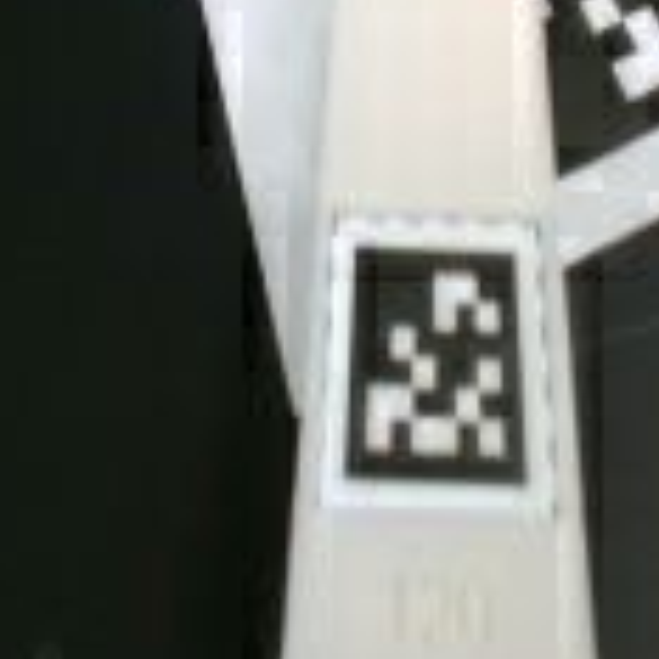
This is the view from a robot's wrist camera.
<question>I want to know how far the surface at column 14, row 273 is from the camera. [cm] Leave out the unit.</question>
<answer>15.2</answer>
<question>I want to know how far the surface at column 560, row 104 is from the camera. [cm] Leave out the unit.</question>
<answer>16.2</answer>
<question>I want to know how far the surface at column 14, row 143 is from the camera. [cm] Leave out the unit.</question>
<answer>16.5</answer>
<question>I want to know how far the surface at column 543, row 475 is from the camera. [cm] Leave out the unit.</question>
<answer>9.3</answer>
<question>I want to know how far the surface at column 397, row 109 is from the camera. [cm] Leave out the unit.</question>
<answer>11.7</answer>
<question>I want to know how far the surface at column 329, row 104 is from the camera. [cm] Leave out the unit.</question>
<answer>11.9</answer>
